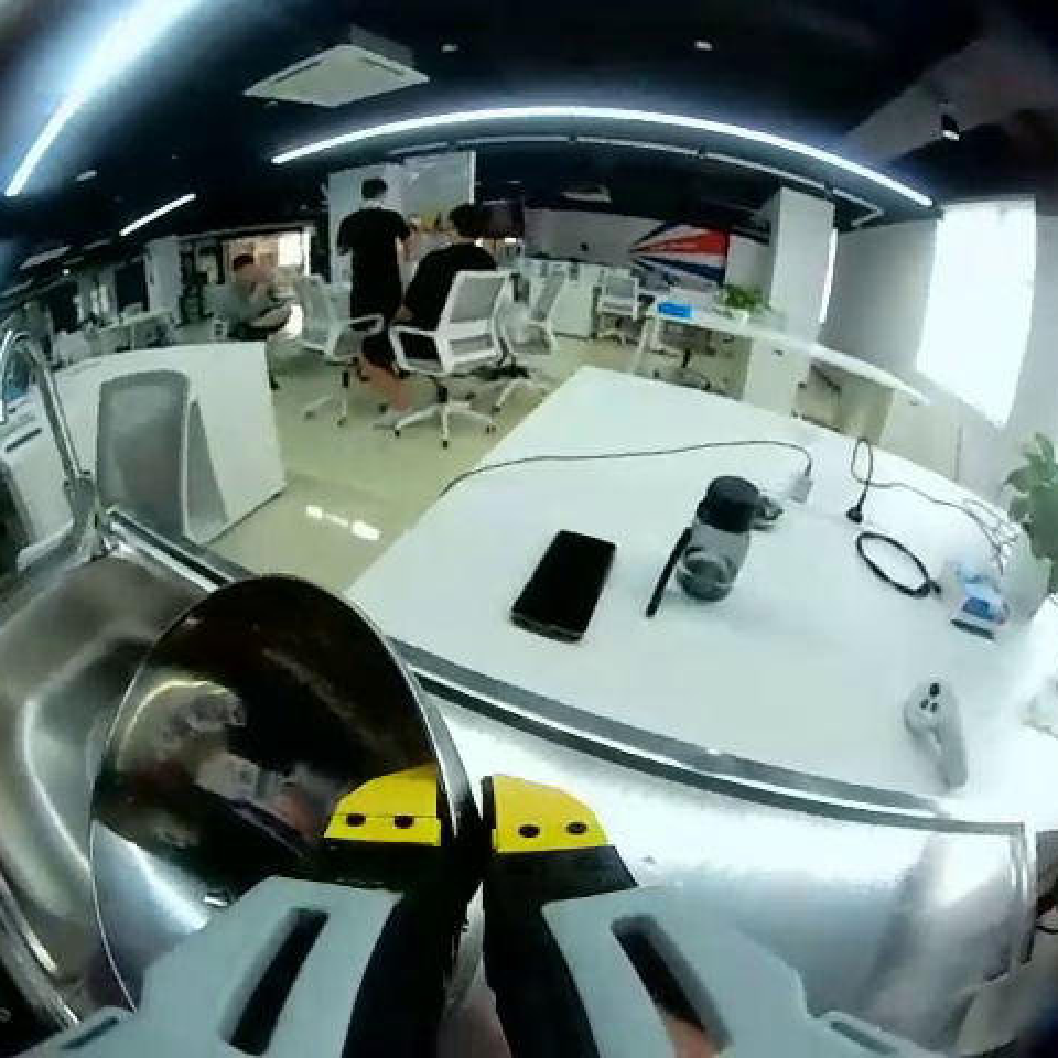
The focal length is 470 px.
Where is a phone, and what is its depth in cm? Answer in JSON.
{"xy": [558, 596], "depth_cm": 47.1}
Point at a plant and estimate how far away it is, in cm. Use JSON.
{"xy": [741, 298], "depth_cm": 308.6}
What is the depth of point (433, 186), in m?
3.472
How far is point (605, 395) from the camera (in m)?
1.048
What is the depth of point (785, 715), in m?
0.346
